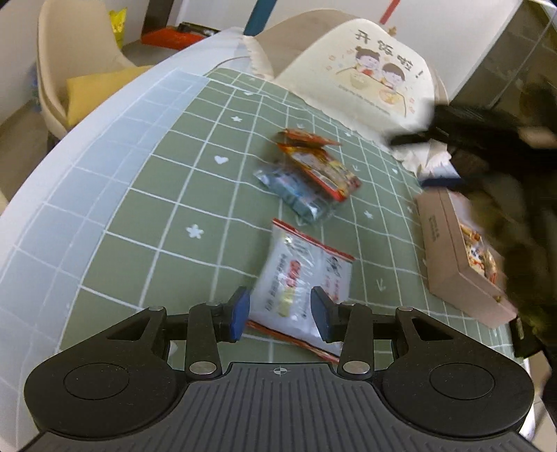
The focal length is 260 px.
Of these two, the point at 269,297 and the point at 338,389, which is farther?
the point at 269,297

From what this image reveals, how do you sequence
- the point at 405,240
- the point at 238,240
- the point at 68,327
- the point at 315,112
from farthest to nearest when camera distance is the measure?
1. the point at 315,112
2. the point at 405,240
3. the point at 238,240
4. the point at 68,327

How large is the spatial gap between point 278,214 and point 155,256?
0.424 ft

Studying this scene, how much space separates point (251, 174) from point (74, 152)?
0.660 ft

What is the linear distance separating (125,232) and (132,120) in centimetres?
16.1

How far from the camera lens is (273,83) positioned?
472 mm

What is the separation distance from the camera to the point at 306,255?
0.222 meters

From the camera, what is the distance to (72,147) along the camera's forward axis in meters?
0.197

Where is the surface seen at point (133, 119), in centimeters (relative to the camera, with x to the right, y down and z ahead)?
(-17.8, -13.9, 25.5)

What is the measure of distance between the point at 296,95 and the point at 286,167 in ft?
0.899

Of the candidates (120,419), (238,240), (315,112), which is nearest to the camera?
(120,419)

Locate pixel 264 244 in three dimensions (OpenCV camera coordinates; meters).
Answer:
(-0.015, 0.010, 0.234)

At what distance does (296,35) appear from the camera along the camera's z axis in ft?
1.872

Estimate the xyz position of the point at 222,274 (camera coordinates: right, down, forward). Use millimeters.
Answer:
(-46, 32, 200)

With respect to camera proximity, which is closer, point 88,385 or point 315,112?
point 88,385

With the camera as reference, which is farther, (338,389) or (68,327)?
(68,327)

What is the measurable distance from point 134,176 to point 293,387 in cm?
23.2

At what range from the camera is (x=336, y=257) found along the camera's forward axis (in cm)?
24.2

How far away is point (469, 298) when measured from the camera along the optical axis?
285 mm

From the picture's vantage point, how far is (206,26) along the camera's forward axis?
2.558m

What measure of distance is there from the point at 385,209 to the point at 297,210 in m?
0.163

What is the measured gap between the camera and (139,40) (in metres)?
2.288

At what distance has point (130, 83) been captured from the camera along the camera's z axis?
29.5 centimetres
